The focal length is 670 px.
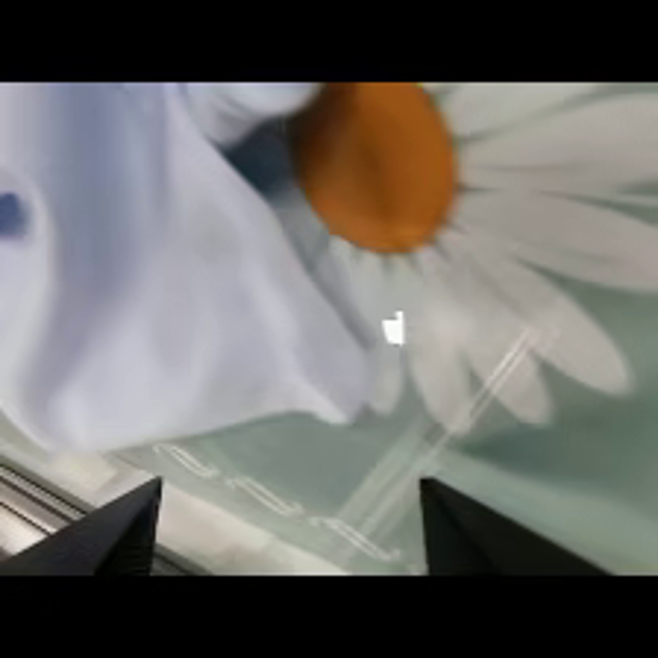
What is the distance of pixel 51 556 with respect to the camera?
0.456ft

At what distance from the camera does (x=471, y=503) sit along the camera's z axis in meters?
0.17

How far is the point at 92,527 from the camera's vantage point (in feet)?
0.51

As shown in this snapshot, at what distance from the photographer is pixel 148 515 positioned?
0.18 metres

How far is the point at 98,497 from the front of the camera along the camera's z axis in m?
0.38

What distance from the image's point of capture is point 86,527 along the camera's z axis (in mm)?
156

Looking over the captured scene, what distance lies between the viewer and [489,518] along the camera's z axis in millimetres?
163
